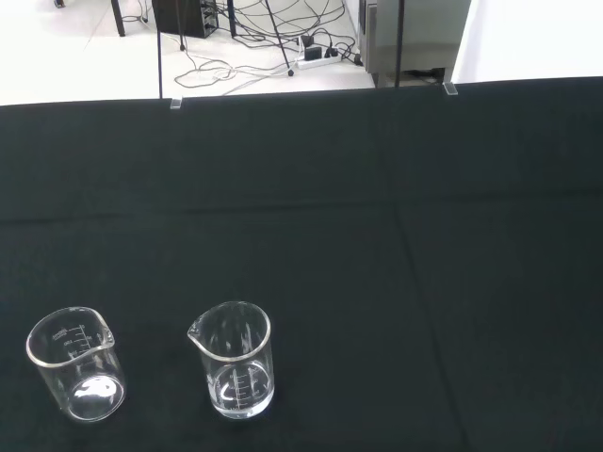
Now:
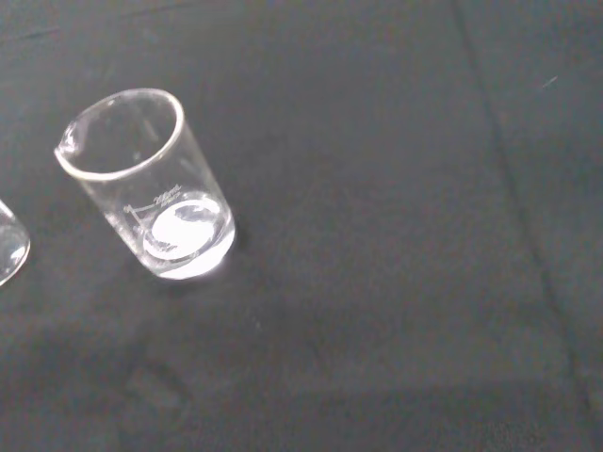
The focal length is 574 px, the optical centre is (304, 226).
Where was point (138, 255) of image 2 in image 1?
[215, 402]
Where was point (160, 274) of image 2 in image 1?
[226, 415]
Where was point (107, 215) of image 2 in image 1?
[208, 375]
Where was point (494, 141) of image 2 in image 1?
[431, 341]
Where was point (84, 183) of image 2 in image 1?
[207, 359]
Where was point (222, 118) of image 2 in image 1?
[256, 303]
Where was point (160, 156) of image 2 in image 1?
[258, 351]
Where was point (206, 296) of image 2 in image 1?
[258, 432]
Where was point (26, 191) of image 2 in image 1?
[117, 345]
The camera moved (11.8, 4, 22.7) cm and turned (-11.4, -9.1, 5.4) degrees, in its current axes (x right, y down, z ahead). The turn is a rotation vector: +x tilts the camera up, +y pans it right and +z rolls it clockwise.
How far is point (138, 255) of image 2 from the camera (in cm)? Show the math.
Match in image 1: (215, 402)
Lens distortion: small
With the camera's turn undone = (215, 402) rotated by (11.4, 9.1, -5.4) degrees = (320, 285)
Disparity in x = 320 - 138 = 182 px
Pixels from centre = 320 - 304 = 16 px
Depth = (focal length × move right - pixels from centre × move ahead) / disparity = (574 × 11.8 - 16 × 22.7) / 182 = (6773.2 - 363.2) / 182 = 6410 / 182 = 35.2 cm
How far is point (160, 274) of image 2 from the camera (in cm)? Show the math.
Match in image 1: (226, 415)
Lens distortion: small
With the camera's turn undone = (226, 415) rotated by (11.4, 9.1, -5.4) degrees = (331, 296)
Disparity in x = 331 - 160 = 171 px
Pixels from centre = 331 - 304 = 27 px
Depth = (focal length × move right - pixels from centre × move ahead) / disparity = (574 × 11.8 - 27 × 22.7) / 171 = (6773.2 - 612.9) / 171 = 6160.3 / 171 = 36.0 cm
